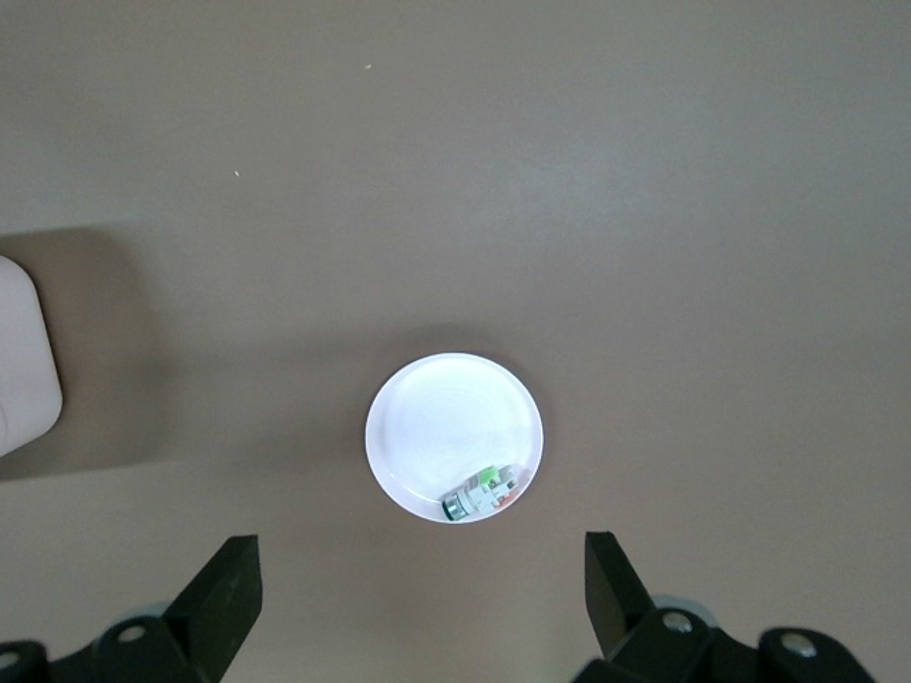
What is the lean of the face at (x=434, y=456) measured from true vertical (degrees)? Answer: 89
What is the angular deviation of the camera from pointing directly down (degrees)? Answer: 9
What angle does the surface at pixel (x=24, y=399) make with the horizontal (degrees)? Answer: 79
